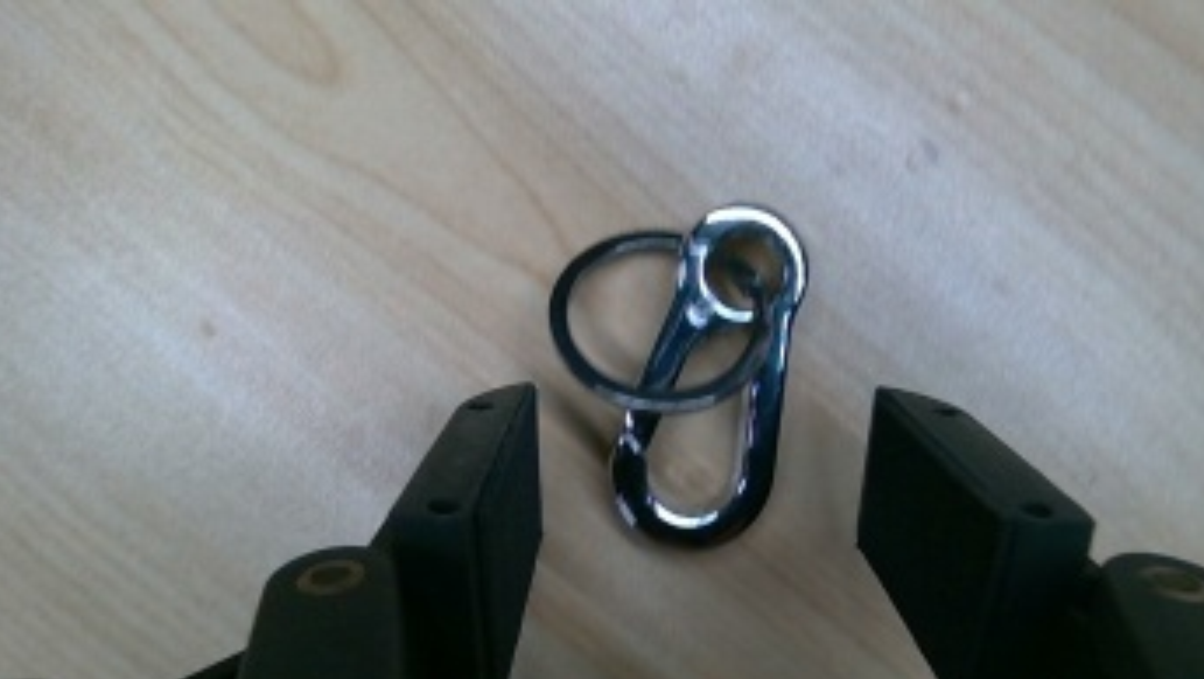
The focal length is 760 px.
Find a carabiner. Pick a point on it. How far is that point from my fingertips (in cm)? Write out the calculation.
Where the fingertips would meet: pixel (699, 464), depth ≈ 11.2 cm
Carabiner: pixel (736, 225), depth ≈ 10.7 cm
Ahead = object depth - fingertip depth = 10.7 - 11.2 = -0.5 cm
Right of the fingertips ≈ 0.5 cm
Down from the fingertips ≈ -3.4 cm
Distance = √(ahead² + right² + down²) = √((-0.5)² + 0.5² + (-3.4)²) = 3.5 cm
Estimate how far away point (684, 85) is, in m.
0.110
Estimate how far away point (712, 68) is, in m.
0.110
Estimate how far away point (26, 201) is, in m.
0.108
